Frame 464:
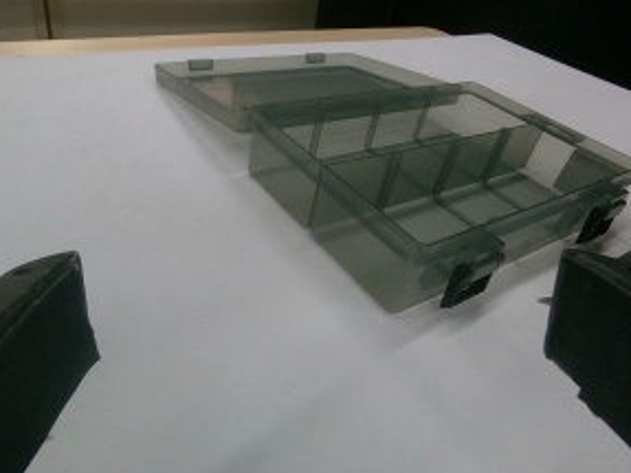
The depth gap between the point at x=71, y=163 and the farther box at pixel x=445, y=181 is 0.04 metres.
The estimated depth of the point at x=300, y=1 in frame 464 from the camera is 1.82 metres.
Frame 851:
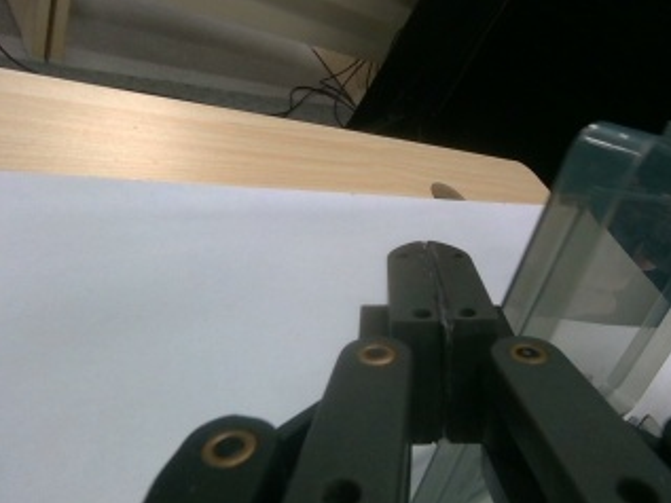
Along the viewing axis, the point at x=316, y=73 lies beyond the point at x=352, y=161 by 1.58 metres.
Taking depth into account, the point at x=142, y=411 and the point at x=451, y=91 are 1.36 metres apart.
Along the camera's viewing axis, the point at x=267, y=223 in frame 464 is 0.25 metres out.
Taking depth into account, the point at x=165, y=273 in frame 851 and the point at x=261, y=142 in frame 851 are 0.17 metres apart.
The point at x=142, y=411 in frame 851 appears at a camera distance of 0.16 metres.
